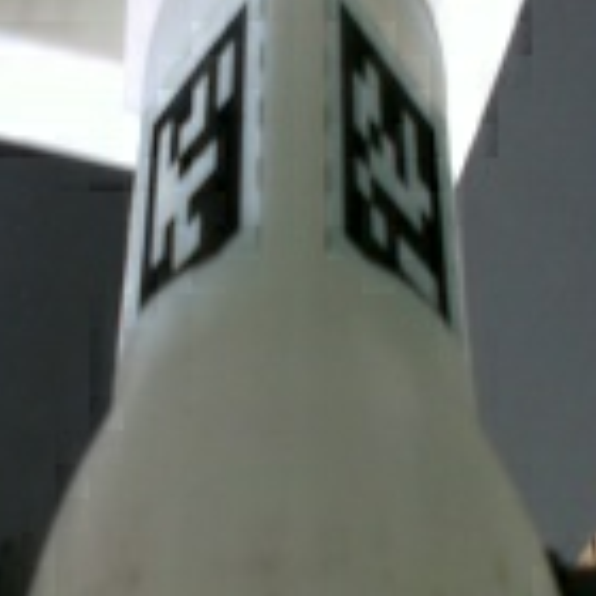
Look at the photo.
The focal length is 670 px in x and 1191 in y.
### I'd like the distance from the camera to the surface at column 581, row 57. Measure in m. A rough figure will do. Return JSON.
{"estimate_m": 0.21}

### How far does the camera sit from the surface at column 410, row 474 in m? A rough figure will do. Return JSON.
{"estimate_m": 0.07}

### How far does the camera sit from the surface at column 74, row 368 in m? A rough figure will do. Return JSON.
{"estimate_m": 0.26}

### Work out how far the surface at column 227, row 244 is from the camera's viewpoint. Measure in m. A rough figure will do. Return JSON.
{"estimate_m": 0.08}

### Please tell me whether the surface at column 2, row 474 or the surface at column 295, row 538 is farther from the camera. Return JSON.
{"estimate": "surface at column 2, row 474"}

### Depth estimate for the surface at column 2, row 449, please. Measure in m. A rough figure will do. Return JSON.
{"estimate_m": 0.28}

